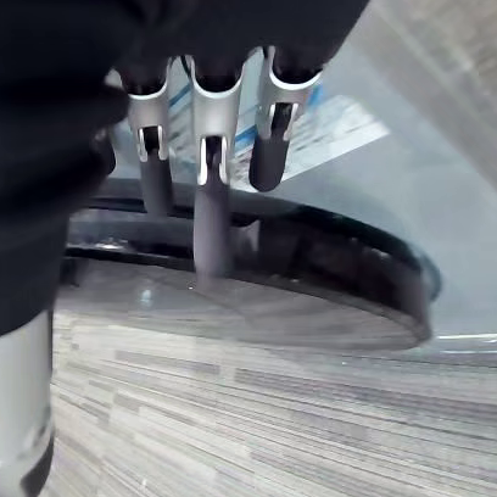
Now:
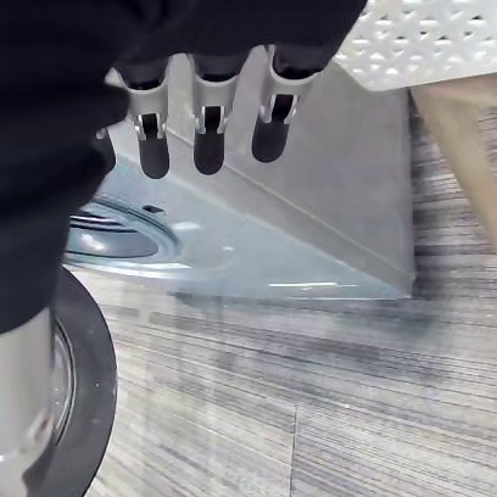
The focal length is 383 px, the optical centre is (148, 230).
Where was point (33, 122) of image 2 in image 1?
on the gripper
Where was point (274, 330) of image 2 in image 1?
[413, 393]
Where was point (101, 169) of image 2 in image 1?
on the gripper
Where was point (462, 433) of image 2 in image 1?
out of view
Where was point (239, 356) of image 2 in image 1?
[363, 427]
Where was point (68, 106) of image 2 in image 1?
on the gripper
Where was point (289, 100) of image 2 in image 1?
on the gripper
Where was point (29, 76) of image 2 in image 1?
on the gripper
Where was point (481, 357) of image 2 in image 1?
out of view
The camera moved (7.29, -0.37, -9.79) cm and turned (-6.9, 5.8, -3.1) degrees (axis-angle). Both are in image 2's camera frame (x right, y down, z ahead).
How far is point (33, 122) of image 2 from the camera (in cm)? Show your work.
Match in image 1: it moves with the camera, so can't triangulate
Depth by eye: about 5.3 cm
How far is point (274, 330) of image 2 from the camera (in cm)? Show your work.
Match in image 1: (413, 393)
Lens distortion: small
Corrected for the turn = (413, 393) rotated by (6.9, -5.8, 3.1) degrees = (343, 345)
Shift in x = 343 - 274 = 69 px
Pixels from centre = 343 - 148 = 195 px
Depth = (focal length * move right - pixels from centre * move ahead) / shift = (383 * 7.29 - 195 * (-9.79)) / 69 = (2792.07 - (-1909.05)) / 69 = 4701.12 / 69 = 68.1 cm
